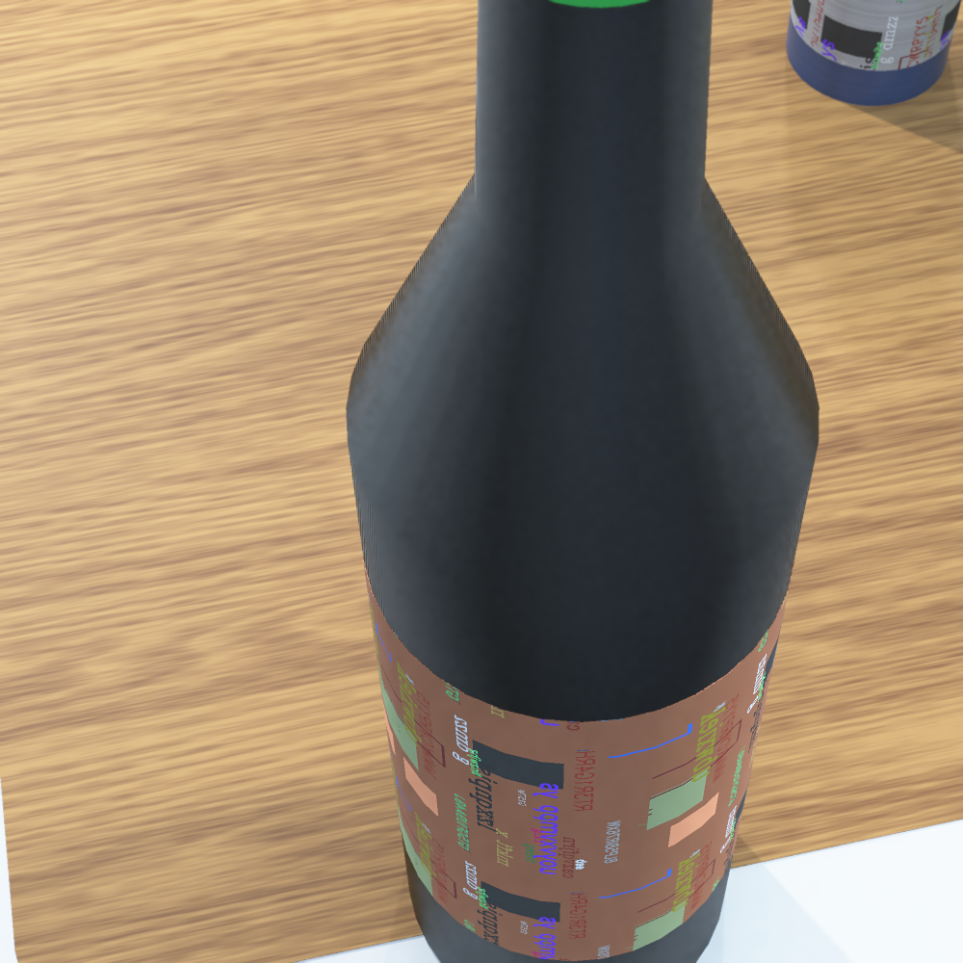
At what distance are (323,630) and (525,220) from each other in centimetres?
26.3

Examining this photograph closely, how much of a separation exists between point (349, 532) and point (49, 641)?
8.3 cm

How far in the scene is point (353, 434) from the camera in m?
0.31

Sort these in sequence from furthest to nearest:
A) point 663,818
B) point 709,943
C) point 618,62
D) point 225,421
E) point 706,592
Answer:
point 225,421
point 709,943
point 663,818
point 706,592
point 618,62

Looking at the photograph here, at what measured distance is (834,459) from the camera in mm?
533

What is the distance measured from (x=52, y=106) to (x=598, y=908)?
34.2 cm

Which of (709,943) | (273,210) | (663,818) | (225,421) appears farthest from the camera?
(273,210)

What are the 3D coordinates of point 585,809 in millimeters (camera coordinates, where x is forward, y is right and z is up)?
(351, 19, -59)

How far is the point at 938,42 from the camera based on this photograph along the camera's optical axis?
59.4 cm

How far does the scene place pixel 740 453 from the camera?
0.29m

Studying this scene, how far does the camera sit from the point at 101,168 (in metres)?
0.60

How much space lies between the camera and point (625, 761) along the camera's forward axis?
1.104 ft

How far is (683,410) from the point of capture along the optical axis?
278 mm

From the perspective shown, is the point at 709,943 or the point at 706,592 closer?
the point at 706,592

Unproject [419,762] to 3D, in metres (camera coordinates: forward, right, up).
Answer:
(0.367, -0.012, -0.053)

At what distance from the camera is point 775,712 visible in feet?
1.61

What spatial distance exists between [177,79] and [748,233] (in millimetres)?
188

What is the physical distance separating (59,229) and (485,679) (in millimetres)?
315

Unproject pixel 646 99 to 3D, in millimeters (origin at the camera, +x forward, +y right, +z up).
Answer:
(239, 20, 47)

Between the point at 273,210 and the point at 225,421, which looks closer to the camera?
the point at 225,421

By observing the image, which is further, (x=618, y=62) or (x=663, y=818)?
(x=663, y=818)

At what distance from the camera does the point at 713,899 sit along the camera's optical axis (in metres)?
0.43

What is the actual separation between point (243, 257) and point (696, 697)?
292 millimetres
